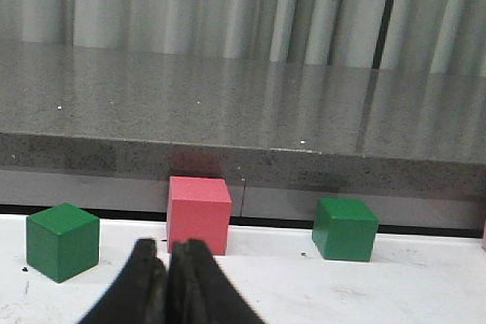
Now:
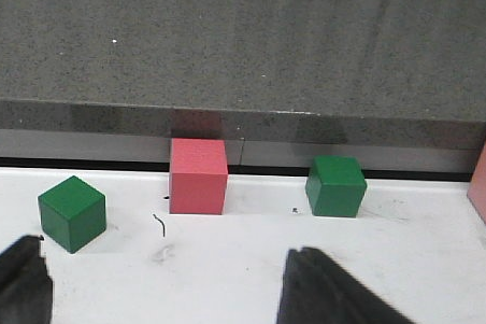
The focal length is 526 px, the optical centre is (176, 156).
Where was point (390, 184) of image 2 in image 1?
[400, 237]
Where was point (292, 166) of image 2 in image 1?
[296, 219]
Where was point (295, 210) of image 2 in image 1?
[303, 254]
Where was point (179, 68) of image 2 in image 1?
[176, 120]
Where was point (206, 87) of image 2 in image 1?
[205, 132]
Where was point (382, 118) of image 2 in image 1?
[384, 159]
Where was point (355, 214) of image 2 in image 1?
[368, 259]
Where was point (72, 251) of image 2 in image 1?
[59, 281]
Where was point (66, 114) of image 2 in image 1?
[61, 149]
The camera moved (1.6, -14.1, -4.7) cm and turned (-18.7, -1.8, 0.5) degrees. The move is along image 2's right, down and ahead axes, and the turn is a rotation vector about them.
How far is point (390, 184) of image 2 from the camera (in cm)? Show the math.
Match in image 1: (400, 237)
Lens distortion: small
With the camera's turn undone = (400, 237) rotated by (18.7, 1.8, -0.5) degrees = (421, 62)
Shift in y = 62 − 184 = -122 px
Pixels from centre = 62 − 156 = -94 px
Depth = (focal length × move down − pixels from centre × move ahead) ÷ shift = (526 × (-14.1) − (-94) × (-4.7)) ÷ (-122) = (-7416.6 − 441.8) ÷ (-122) = -7858.4 ÷ (-122) = 64.4 cm
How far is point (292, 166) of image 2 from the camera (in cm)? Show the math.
Match in image 1: (296, 219)
Lens distortion: small
With the camera's turn undone = (296, 219) rotated by (18.7, 1.8, -0.5) degrees = (315, 44)
Shift in y = 44 − 166 = -122 px
Pixels from centre = 44 − 156 = -112 px
Depth = (focal length × move down − pixels from centre × move ahead) ÷ shift = (526 × (-14.1) − (-112) × (-4.7)) ÷ (-122) = (-7416.6 − 526.4) ÷ (-122) = -7943 ÷ (-122) = 65.1 cm
